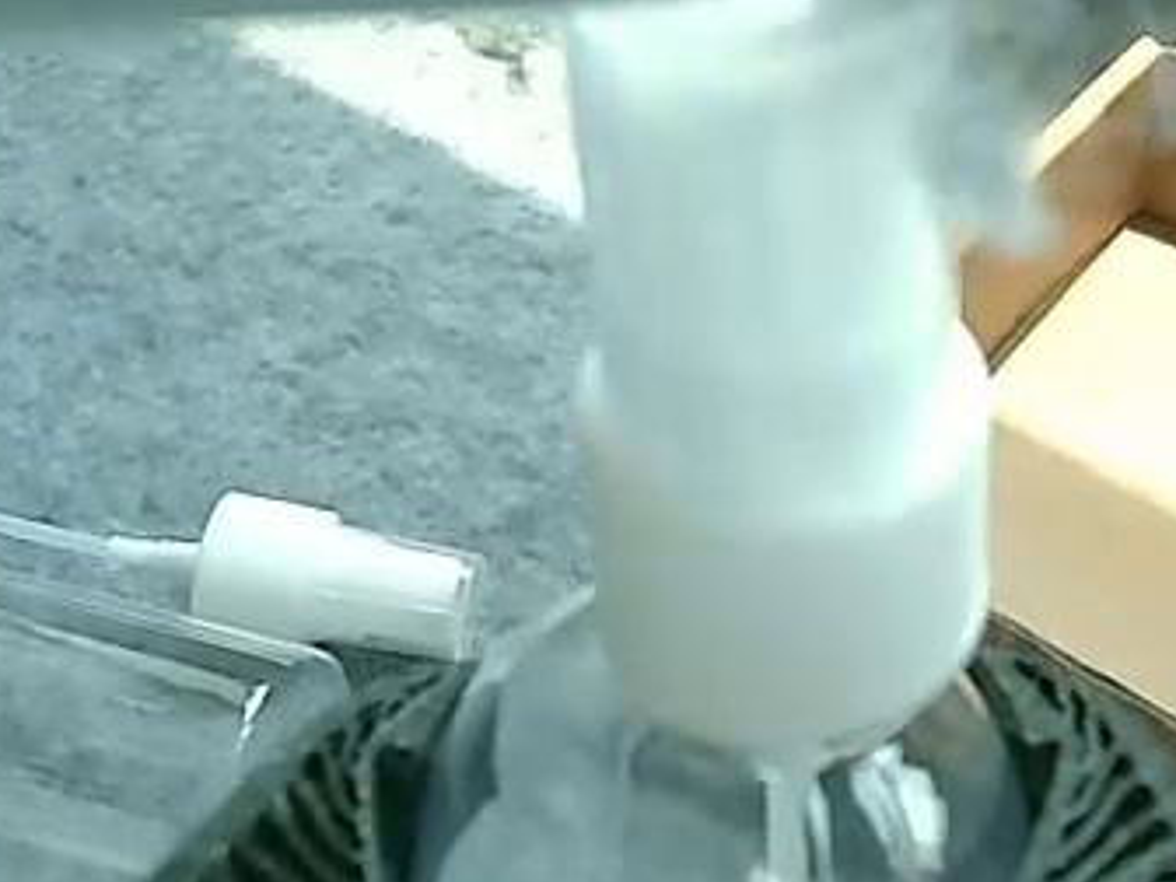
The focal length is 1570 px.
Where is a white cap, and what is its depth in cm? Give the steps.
Location: (281, 572)
Opposite edges: (197, 551), (471, 612)
Span in pixels = √((471 - 197)² + (612 - 551)²) = 281 px
Physical span ≈ 4.2 cm
Distance from the camera = focal length · physical span / span in pixels = 1570 · 4.2 / 281 = 23.5 cm
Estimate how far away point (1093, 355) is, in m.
0.310
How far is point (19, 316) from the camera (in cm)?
30.0
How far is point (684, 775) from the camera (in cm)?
10.3
